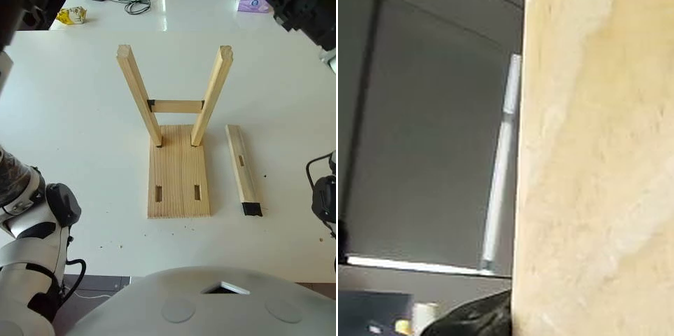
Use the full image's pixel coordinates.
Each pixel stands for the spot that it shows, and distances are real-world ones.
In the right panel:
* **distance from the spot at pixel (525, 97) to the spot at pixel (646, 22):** 2.8 centimetres.
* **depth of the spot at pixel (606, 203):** 8.5 centimetres.
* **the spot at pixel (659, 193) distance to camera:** 8.2 centimetres.
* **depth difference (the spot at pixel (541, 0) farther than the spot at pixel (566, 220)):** 2.1 centimetres.
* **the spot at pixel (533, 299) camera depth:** 8.1 centimetres.
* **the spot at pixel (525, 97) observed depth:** 10.0 centimetres.
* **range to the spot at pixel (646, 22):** 9.7 centimetres.
